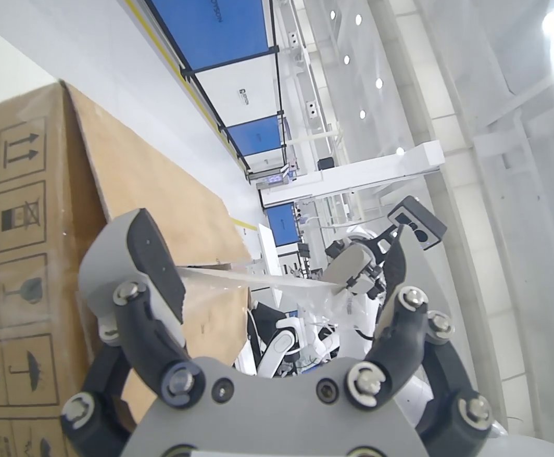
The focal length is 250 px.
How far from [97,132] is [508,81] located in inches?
293.46

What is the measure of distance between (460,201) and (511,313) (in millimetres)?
2745

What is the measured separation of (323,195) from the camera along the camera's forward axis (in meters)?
7.623

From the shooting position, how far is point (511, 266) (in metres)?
5.215

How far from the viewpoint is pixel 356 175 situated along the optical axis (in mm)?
7171

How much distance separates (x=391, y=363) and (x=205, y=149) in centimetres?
356.1

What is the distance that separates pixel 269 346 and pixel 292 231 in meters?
5.607

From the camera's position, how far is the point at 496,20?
4550 mm

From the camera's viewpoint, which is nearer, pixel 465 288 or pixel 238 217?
pixel 238 217

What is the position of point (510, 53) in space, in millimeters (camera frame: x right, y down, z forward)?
(4822, -3598, 4516)

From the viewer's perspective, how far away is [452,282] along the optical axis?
21.216ft

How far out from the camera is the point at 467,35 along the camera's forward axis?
5.403 metres

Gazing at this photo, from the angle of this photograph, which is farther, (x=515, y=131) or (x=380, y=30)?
(x=380, y=30)

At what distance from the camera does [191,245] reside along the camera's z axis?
23.2 centimetres

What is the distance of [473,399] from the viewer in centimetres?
6.5

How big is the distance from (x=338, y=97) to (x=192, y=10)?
281.67 inches

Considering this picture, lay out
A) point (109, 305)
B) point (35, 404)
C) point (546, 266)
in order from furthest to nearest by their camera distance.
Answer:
1. point (546, 266)
2. point (35, 404)
3. point (109, 305)

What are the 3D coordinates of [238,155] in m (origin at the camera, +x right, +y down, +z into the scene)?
(-0.866, -1.668, 5.587)

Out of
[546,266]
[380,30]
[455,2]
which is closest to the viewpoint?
[546,266]

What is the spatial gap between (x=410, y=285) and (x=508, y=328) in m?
7.595

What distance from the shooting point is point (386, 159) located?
7041 millimetres

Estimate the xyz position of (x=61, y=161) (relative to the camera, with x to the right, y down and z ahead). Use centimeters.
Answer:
(-11.3, -3.5, 12.3)

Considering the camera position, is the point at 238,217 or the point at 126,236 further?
the point at 238,217
